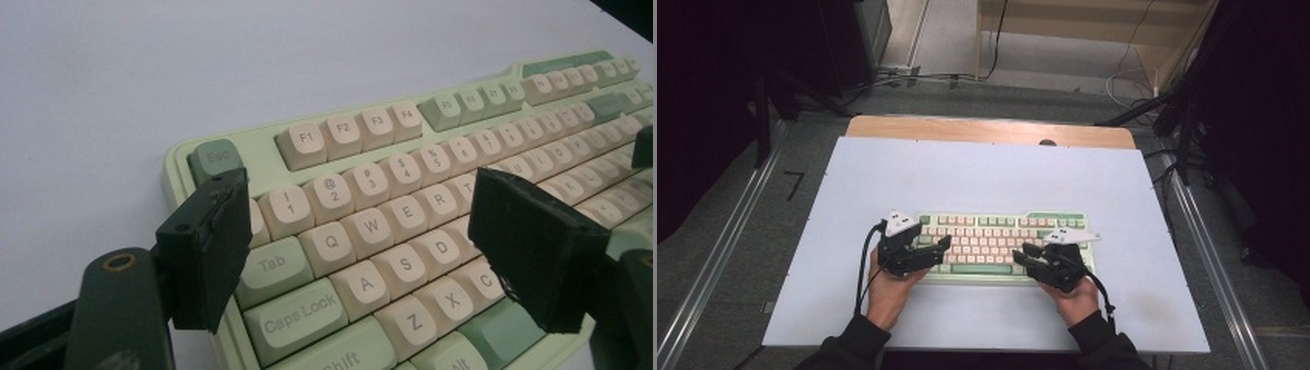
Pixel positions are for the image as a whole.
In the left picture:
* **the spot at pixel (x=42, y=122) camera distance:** 164 millimetres.
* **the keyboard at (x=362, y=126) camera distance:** 157 millimetres.
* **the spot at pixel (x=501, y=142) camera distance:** 180 millimetres.
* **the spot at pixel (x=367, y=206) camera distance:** 141 millimetres.
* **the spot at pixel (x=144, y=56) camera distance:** 206 millimetres.
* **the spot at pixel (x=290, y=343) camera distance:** 103 millimetres.
